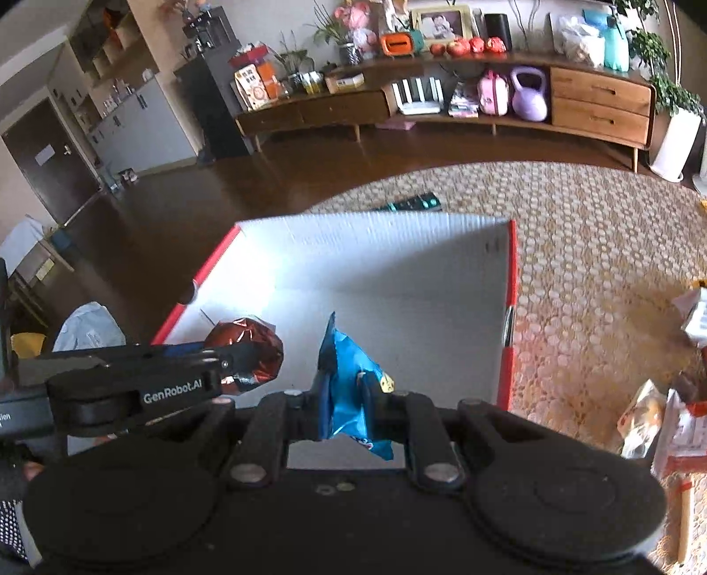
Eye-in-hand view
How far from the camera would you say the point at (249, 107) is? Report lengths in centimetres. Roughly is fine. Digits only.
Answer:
190
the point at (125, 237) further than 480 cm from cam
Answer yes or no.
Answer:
No
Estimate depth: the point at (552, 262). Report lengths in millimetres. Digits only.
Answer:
317
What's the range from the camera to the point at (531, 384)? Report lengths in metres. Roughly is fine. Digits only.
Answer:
0.25
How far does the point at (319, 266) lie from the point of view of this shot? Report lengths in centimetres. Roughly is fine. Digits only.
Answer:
35
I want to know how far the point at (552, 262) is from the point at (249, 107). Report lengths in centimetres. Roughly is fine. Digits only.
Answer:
222
